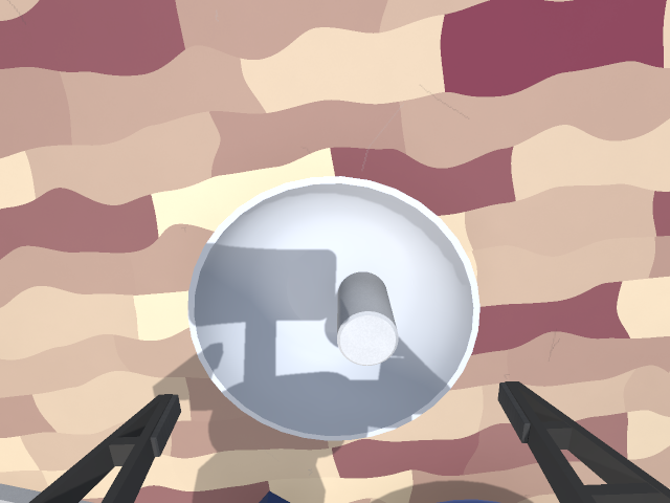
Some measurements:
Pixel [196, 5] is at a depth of 19.5 cm.
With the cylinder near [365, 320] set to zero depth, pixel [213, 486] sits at 10.1 cm.
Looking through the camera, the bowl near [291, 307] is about 23.8 cm away.
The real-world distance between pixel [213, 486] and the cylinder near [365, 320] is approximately 18.8 cm.
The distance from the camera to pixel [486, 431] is 26.7 cm.
